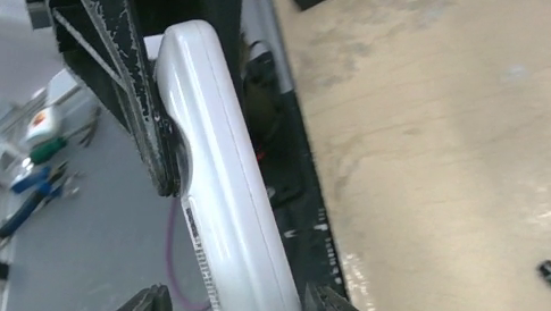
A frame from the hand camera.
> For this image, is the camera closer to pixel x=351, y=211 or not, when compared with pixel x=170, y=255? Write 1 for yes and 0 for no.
1
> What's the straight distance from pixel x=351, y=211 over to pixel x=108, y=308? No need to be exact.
12 inches
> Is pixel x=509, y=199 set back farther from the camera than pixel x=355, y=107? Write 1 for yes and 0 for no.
0
